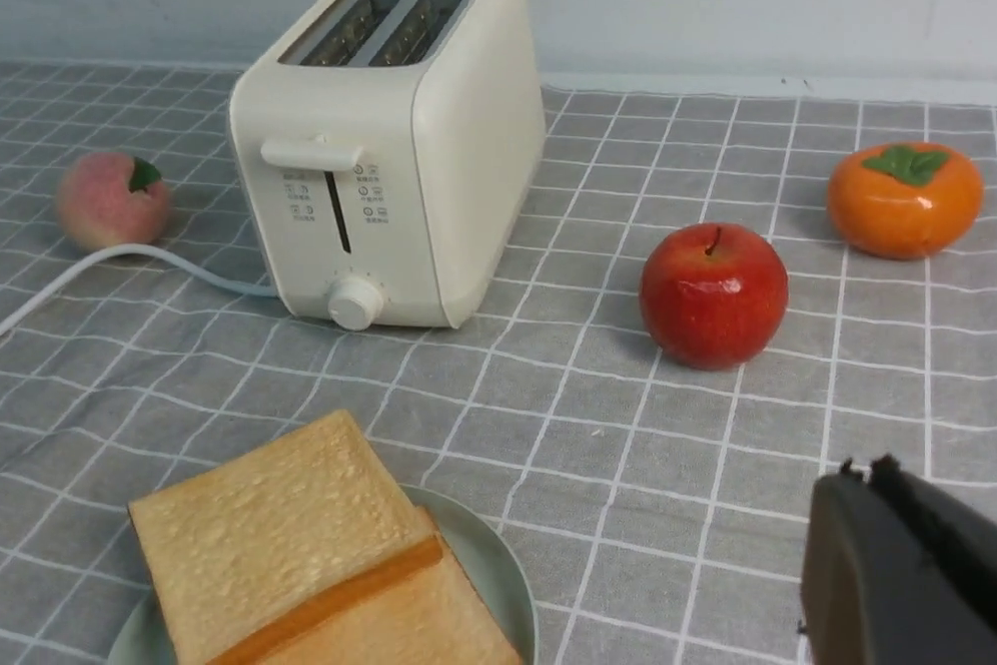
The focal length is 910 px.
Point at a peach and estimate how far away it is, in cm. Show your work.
Position in the image: (115, 192)
Opposite edges: (113, 151), (113, 244)
Size in the image = 244 − 151 = 93 px
True size ≈ 6.9 cm
Distance from the camera = focal length × true size / size in the image = 910 × 6.9 / 93 = 67.5 cm
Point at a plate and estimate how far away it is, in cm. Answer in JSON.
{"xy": [493, 568], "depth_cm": 42.0}
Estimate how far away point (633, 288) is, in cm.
58.7
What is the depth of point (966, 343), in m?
0.513
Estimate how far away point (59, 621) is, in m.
0.438
